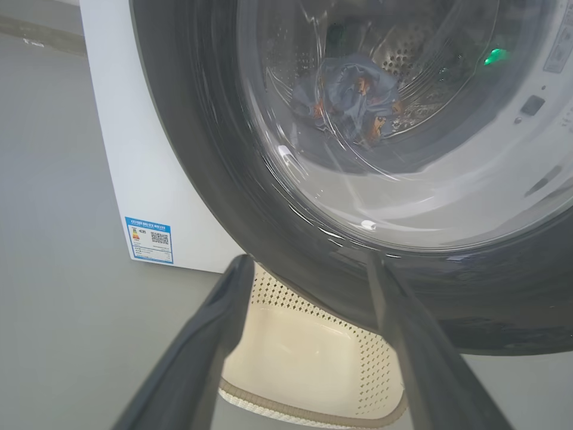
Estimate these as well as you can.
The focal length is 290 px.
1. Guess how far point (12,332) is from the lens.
I'd estimate 44.6 cm.
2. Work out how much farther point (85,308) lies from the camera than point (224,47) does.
Point (85,308) is 21.3 cm farther back.
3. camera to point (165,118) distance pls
31.0 cm, roughly.
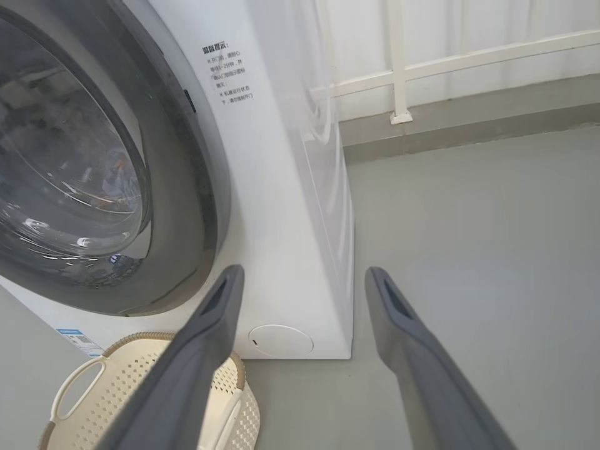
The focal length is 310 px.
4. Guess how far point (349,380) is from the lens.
I'd estimate 48.6 cm.
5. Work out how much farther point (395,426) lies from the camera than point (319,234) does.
Point (395,426) is 6.3 cm farther back.
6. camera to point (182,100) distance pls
23.2 cm, roughly.
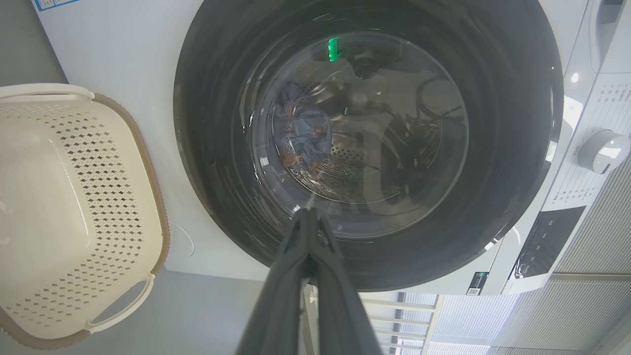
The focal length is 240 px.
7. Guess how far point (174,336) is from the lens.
I'd estimate 57.9 cm.
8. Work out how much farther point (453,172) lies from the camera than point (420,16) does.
Point (453,172) is 7.8 cm farther back.
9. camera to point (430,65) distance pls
29.9 cm, roughly.
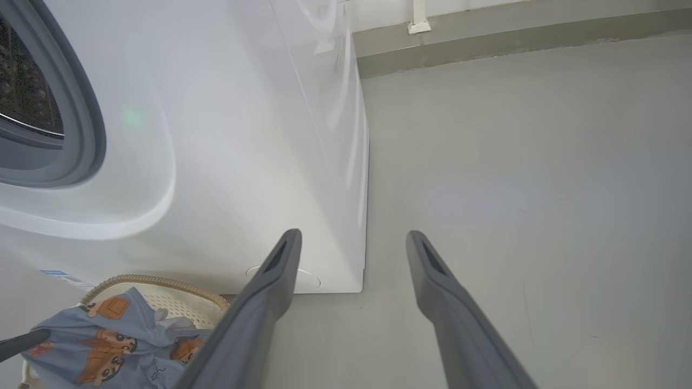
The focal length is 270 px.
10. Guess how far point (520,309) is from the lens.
I'd estimate 34.5 cm.
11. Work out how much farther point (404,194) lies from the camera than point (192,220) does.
Point (404,194) is 24.8 cm farther back.
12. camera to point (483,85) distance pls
67.9 cm, roughly.
